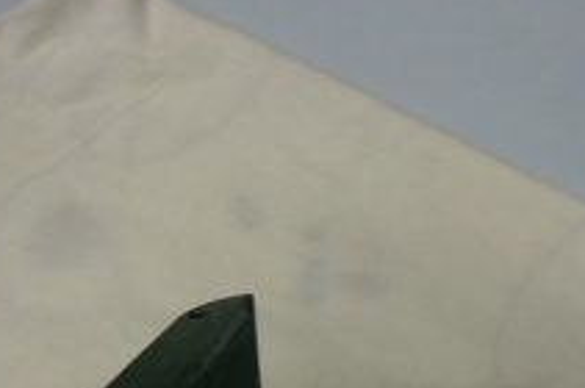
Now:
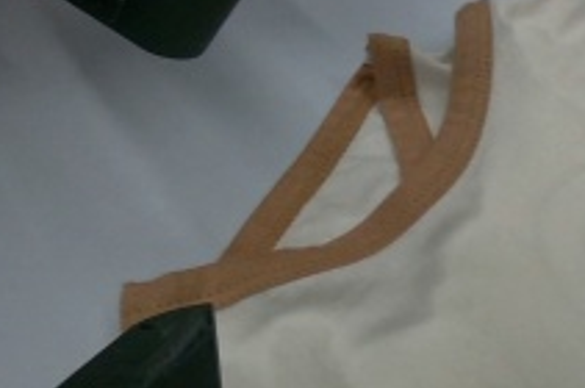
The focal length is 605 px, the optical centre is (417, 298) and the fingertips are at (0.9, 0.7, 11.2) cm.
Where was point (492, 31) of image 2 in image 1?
out of view
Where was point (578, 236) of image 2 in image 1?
[20, 242]
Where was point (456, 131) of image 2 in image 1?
out of view
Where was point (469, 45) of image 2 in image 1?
out of view
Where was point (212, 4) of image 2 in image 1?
out of view
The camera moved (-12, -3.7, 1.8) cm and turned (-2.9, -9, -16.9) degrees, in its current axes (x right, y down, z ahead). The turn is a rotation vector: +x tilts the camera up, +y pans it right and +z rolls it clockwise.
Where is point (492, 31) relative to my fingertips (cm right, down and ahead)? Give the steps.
Match in image 1: out of view, so can't triangulate
Depth ~ 18.5 cm
Right of the camera = (x - centre x) * depth / focal length = (492 - 417) * 18.5 / 605 = 2.3 cm
Down from the camera = (y - centre y) * depth / focal length = (31 - 298) * 18.5 / 605 = -8.2 cm
Offset = (right, down, depth) - fingertips = (2.3, -8.2, 18.5) - (0.9, 0.7, 11.2) = (1.4, -8.9, 7.3) cm
Is that point where the fingertips would close? no
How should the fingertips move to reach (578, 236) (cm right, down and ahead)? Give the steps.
Match in image 1: (20, 242)
Lens distortion: small
Corrected for the turn = (20, 242) rotated by (2.9, 9, 16.9) degrees = (174, 125)
Parallax in x = 174 - 578 = -404 px
Pixels from centre = 174 - 417 = -243 px
Depth = (focal length * move right - pixels from centre * move ahead) / parallax = (605 * (-12) - (-243) * 1.8) / (-404) = (-7260 - (-437.4)) / (-404) = -6822.6 / (-404) = 16.9 cm
Right of the camera = (x - centre x) * depth / focal length = (578 - 417) * 16.9 / 605 = 4.5 cm
Down from the camera = (y - centre y) * depth / focal length = (236 - 298) * 16.9 / 605 = -1.7 cm
Offset = (right, down, depth) - fingertips = (4.5, -1.7, 16.9) - (0.9, 0.7, 11.2) = (3.6, -2.4, 5.7) cm
Is that point where the fingertips would close? no
